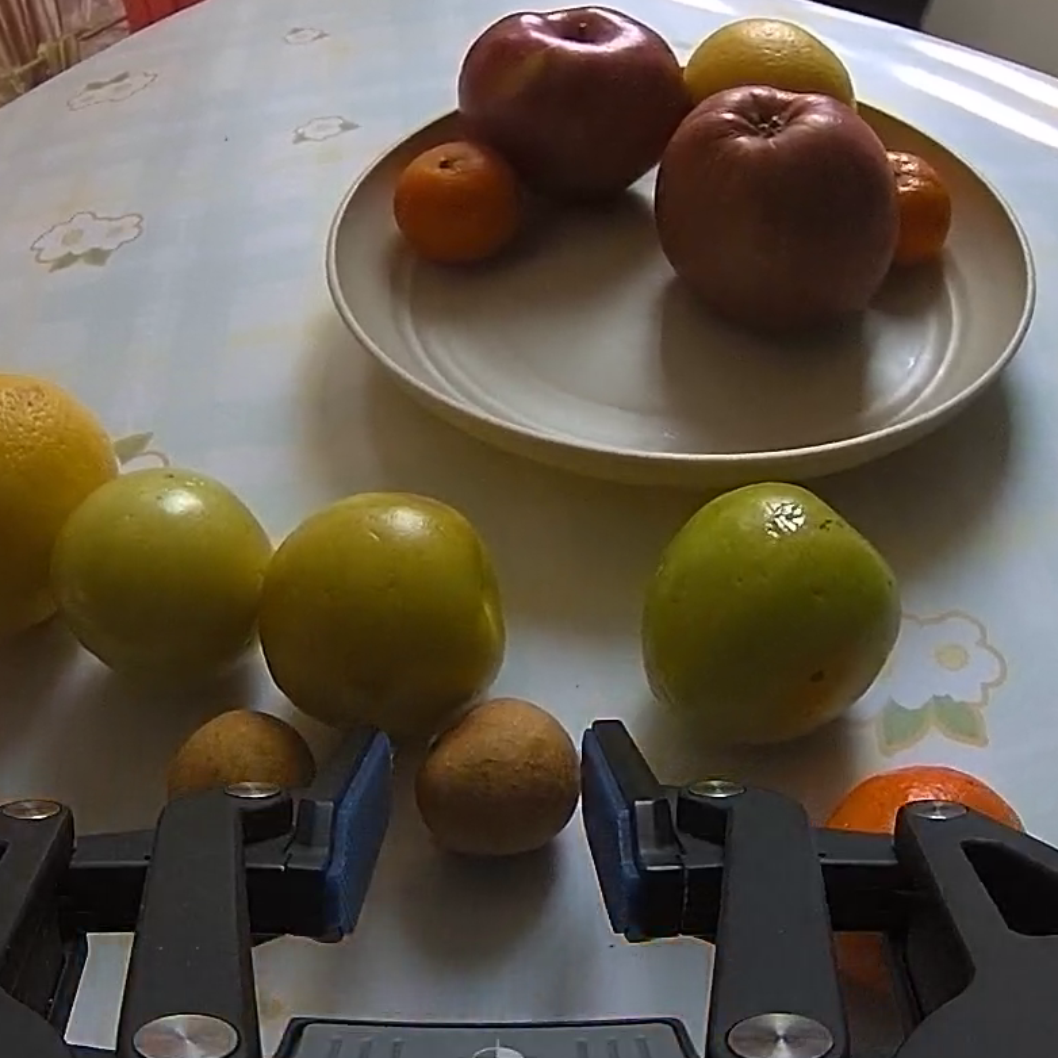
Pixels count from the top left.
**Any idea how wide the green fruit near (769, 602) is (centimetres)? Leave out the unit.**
4.4

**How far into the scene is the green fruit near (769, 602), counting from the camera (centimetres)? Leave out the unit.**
16.6

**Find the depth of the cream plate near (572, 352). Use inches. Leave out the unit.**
10.5

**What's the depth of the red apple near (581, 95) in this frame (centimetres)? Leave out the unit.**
27.1

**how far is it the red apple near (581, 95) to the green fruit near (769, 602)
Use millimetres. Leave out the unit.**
172

